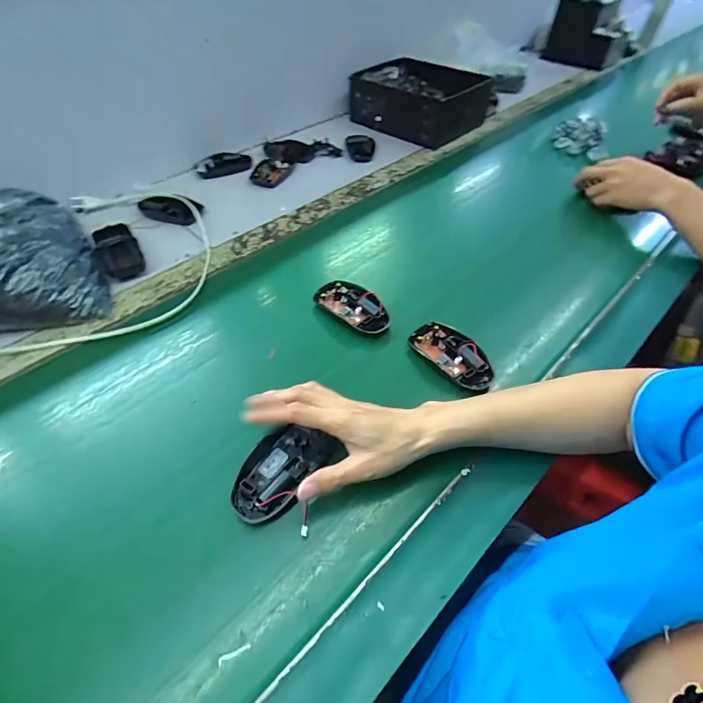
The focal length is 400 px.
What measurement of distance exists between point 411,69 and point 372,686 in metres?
0.99

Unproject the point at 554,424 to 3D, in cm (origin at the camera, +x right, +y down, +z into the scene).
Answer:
(18.1, 6.5, 35.9)

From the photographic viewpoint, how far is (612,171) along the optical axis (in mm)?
627

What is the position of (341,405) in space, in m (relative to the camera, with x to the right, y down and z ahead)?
(-0.009, 0.048, 0.361)

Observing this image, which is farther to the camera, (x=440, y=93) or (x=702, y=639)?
(x=440, y=93)

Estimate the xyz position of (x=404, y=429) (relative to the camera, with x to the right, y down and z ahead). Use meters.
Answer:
(0.046, 0.068, 0.349)

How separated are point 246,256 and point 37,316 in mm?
263

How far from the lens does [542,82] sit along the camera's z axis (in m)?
0.98

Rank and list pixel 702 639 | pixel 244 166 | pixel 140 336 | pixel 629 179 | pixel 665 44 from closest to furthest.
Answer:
pixel 702 639 < pixel 140 336 < pixel 629 179 < pixel 244 166 < pixel 665 44

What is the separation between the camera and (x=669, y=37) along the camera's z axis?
1311 mm

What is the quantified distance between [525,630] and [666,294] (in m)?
0.50

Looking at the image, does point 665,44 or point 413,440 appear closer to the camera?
point 413,440

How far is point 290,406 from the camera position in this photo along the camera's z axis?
0.35m

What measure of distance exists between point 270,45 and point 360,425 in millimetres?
692

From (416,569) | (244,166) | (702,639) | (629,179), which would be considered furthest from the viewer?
(244,166)

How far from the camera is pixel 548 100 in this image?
0.98 meters

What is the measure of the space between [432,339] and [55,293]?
0.44 meters

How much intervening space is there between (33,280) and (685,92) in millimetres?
1079

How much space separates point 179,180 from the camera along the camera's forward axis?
77.0 centimetres

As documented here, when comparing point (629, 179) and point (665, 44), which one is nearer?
point (629, 179)

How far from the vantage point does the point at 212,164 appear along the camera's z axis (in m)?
0.76

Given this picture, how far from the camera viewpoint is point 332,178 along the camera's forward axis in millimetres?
807

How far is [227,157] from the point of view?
0.76 metres
